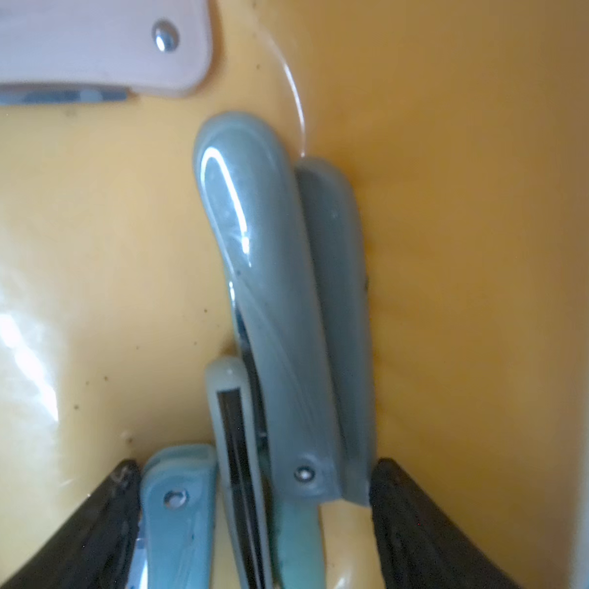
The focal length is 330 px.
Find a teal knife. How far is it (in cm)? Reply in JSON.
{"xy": [178, 515], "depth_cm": 8.9}
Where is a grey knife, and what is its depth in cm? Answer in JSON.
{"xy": [264, 286], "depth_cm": 7.5}
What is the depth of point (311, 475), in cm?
8.9
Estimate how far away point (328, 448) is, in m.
0.086
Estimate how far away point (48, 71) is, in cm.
7.4
